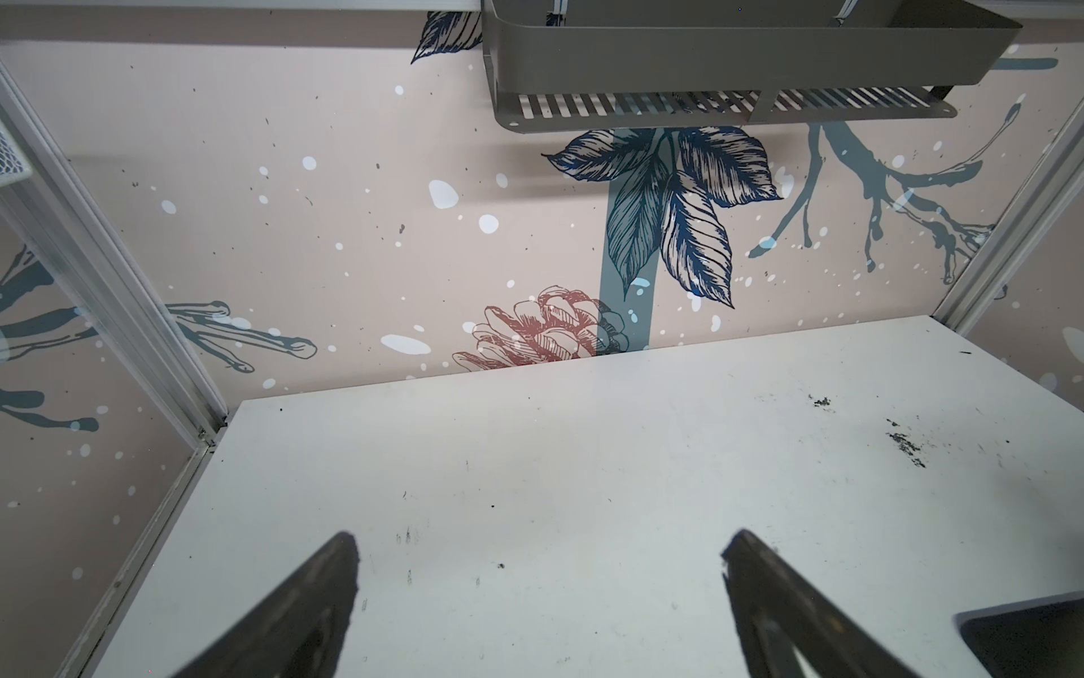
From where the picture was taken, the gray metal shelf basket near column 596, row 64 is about 0.25 meters away.
